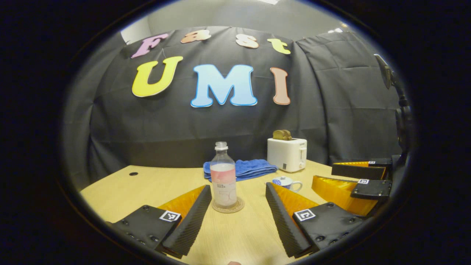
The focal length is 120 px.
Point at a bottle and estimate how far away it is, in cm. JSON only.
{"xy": [221, 165], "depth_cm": 25.2}
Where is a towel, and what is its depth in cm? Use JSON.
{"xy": [252, 168], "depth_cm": 52.9}
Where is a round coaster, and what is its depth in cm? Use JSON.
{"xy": [236, 208], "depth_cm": 26.4}
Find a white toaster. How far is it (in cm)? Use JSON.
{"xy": [287, 152], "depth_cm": 50.1}
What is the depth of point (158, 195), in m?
0.303
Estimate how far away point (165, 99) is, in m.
0.567
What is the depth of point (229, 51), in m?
0.626
